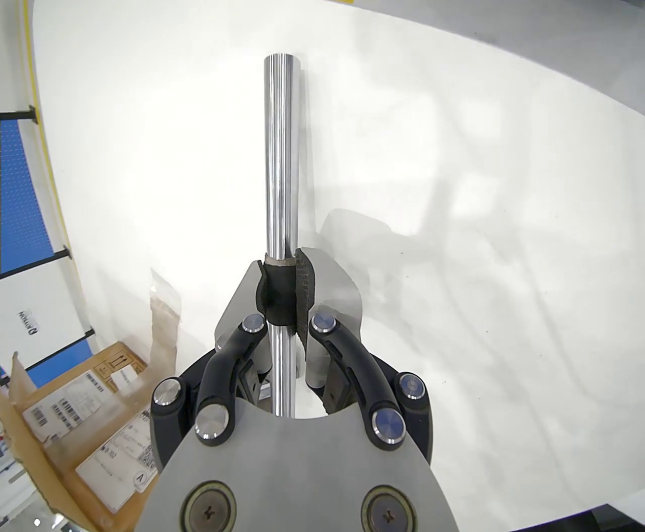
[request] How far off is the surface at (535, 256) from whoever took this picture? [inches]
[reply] Depth: 3.3 in.
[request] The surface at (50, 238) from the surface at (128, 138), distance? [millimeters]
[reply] Close to 3300 mm.
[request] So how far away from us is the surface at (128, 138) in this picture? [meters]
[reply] Around 0.180 m.
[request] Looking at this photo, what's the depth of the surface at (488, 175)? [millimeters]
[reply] Estimated at 82 mm.
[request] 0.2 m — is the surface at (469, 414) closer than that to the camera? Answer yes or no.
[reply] Yes
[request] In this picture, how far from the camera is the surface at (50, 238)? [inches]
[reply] The camera is 92.6 in from the surface at (50, 238).
